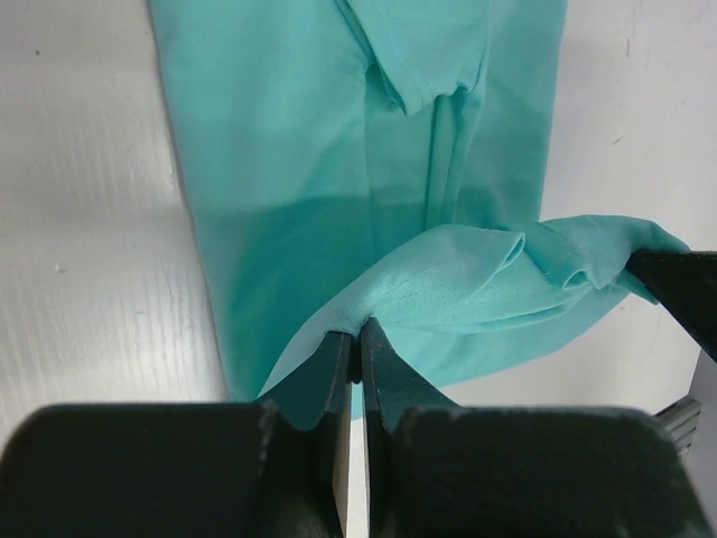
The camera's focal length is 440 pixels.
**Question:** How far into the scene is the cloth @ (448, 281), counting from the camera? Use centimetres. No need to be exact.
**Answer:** Roughly 17 centimetres from the viewpoint.

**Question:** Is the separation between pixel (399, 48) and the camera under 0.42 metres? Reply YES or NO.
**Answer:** YES

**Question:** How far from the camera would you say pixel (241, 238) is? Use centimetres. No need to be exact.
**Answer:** The camera is 21 centimetres from pixel (241, 238).

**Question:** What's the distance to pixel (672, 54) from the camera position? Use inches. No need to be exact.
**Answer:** Roughly 14 inches from the viewpoint.

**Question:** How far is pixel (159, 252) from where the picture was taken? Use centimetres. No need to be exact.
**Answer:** It's about 20 centimetres away.

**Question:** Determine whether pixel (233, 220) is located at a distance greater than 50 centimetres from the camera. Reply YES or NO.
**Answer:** NO

